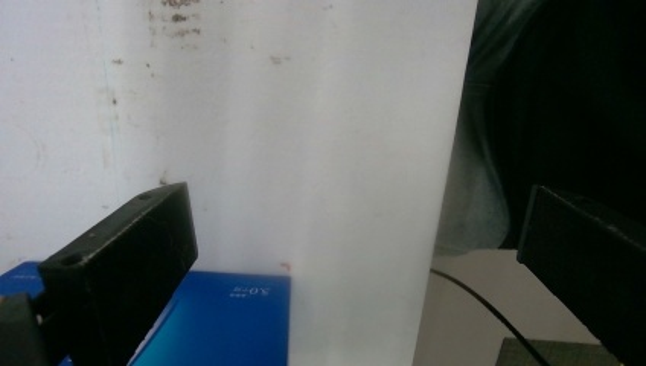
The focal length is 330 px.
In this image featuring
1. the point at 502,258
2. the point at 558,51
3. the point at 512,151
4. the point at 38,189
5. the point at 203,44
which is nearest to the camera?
the point at 203,44

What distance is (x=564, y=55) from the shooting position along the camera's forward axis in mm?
316

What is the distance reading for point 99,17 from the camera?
0.830ft

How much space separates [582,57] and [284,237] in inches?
12.83

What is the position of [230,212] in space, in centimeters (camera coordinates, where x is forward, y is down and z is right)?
(30.3, 2.7, -8.5)

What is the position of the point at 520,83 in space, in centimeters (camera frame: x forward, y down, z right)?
(35.1, -10.7, 21.1)

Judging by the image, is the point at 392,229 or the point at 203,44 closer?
the point at 203,44

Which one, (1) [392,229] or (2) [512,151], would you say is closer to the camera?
(1) [392,229]

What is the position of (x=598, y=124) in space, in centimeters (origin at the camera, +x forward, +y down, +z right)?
(30.7, -5.5, 25.7)

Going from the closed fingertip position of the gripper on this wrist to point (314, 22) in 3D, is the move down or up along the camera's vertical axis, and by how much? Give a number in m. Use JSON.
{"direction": "up", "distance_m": 0.137}

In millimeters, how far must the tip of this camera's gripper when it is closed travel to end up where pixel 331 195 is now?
192

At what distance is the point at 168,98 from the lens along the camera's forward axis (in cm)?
27.3

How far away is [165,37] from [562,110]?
0.372 meters

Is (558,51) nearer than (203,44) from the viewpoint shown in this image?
No

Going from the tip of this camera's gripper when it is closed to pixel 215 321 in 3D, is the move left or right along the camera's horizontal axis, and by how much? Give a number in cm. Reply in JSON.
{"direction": "left", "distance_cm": 9.2}

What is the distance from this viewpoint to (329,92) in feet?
0.921

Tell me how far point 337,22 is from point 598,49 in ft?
0.787

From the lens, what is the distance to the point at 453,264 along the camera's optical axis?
1123 mm

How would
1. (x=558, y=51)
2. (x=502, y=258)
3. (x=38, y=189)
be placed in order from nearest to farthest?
(x=38, y=189) → (x=558, y=51) → (x=502, y=258)

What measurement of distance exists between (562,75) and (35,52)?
1.515ft

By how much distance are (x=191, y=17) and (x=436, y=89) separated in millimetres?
209

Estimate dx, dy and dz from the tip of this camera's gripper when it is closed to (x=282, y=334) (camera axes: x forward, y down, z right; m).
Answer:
(0.132, 0.105, -0.040)

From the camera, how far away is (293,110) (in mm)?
283

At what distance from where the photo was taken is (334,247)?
32.1 cm

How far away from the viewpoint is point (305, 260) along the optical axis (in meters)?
0.322

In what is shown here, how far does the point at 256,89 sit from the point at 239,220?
0.119m

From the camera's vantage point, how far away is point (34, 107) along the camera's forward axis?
0.267 m
